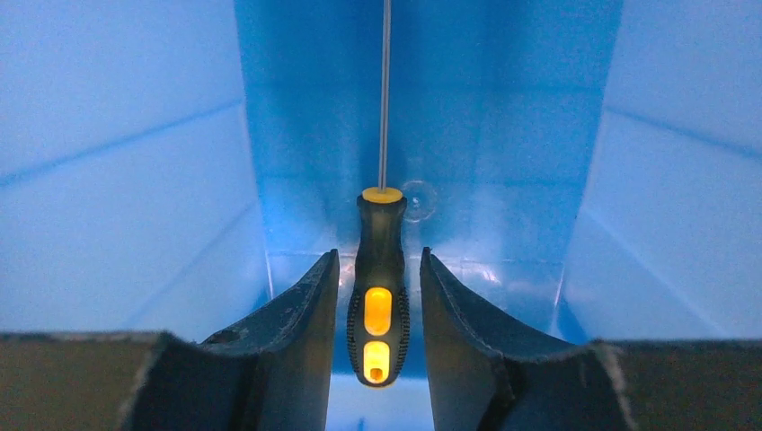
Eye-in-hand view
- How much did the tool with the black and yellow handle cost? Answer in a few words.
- I can't tell from the photo.
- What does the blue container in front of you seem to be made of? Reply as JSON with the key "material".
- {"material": "plastic"}
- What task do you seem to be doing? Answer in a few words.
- Picking up or placing a screwdriver.
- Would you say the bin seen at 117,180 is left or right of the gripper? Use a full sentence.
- For alignment with the bin seen at 117,180, the direction of travel is left.
